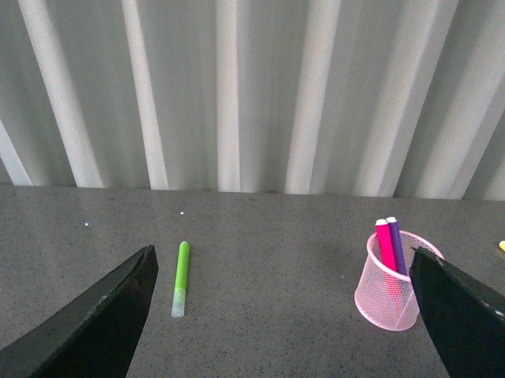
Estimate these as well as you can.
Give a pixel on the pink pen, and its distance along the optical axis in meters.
<386, 245>, 0.378 metres

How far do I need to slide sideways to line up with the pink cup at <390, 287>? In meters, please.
Right: 0.152 metres.

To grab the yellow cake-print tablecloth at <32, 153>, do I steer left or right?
Yellow cake-print tablecloth not visible.

